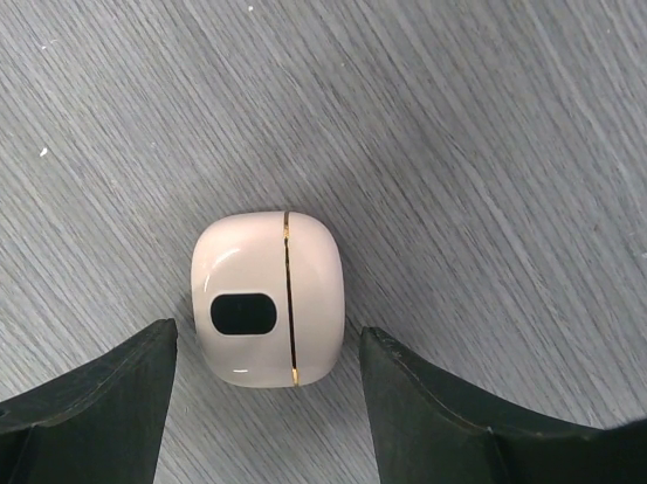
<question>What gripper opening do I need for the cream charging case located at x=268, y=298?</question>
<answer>About 1.7 inches</answer>
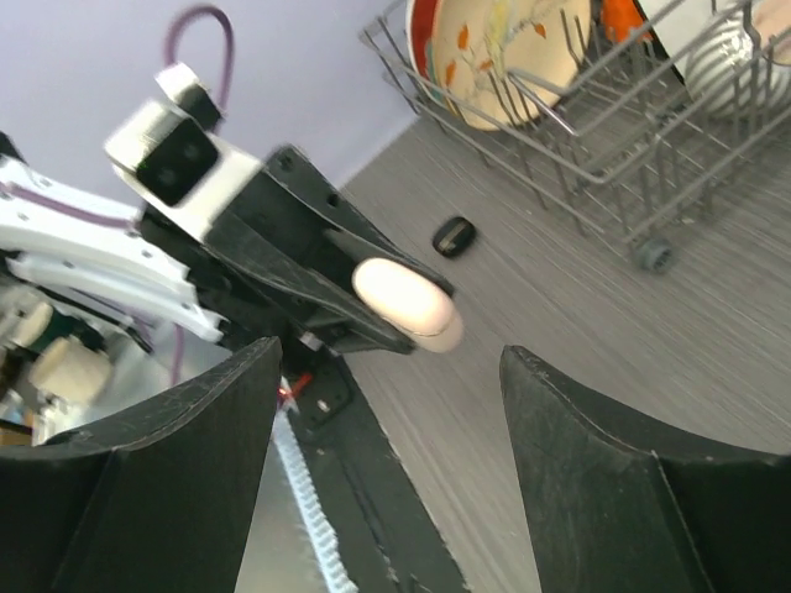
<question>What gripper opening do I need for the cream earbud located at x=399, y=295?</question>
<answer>About 1.0 inches</answer>
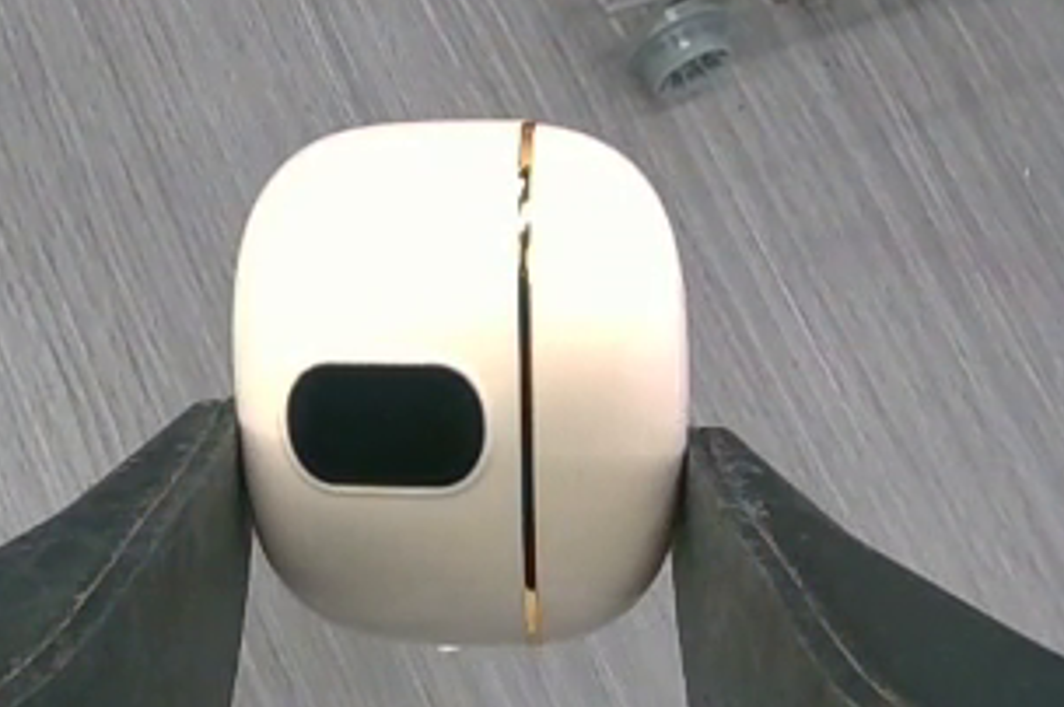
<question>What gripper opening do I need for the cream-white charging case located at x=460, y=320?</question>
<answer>About 1.7 inches</answer>
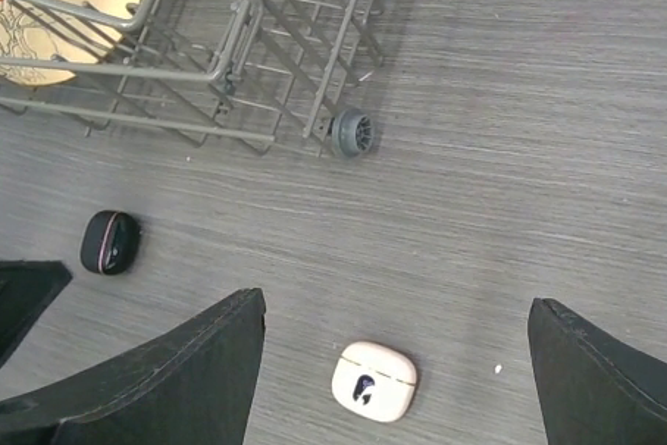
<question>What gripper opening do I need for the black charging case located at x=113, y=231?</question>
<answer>About 1.7 inches</answer>
